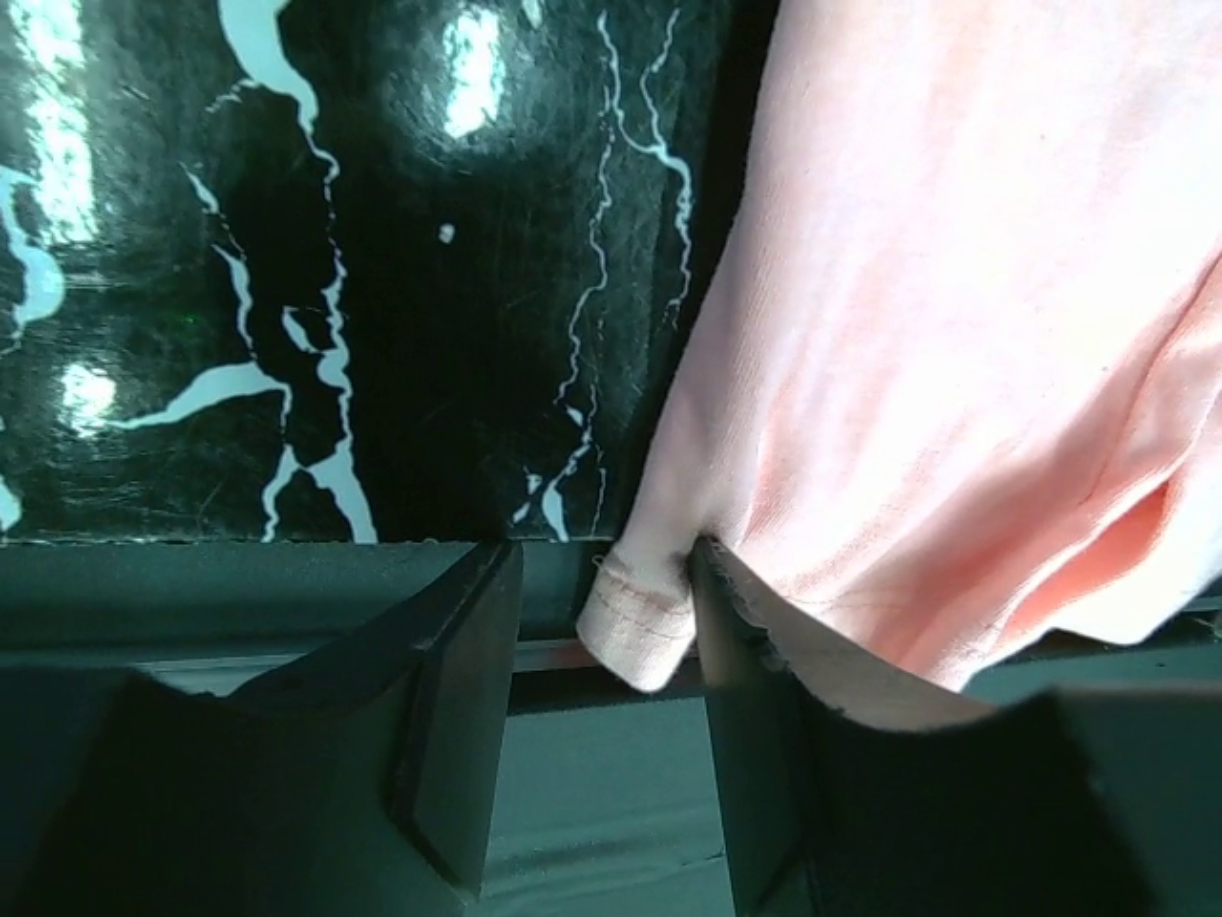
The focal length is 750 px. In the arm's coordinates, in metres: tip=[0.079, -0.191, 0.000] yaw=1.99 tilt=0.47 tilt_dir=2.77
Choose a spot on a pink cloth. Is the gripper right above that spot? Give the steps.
Pink cloth: pixel (944, 411)
Spot straight below the gripper: (604, 562)
Offset right in the image: about 0.065 m
Offset up in the image: about 0.029 m
Image right, in the arm's axes = (cos(yaw), sin(yaw)) = (cos(1.99), sin(1.99)) = (-0.407, 0.913)
Image up, in the arm's axes = (-sin(yaw), cos(yaw)) = (-0.913, -0.407)
Move = offset right * image right + offset up * image up = 0.065 * (-0.407, 0.913) + 0.029 * (-0.913, -0.407) = (-0.053, 0.048) m
Goal = tip + move = (0.079, -0.191) + (-0.053, 0.048) = (0.026, -0.143) m
Length of the move = sqrt((-0.053)^2 + 0.048^2) = 0.072 m
Lined up (within 0.02 m)? 0.072 >= 0.02, so no
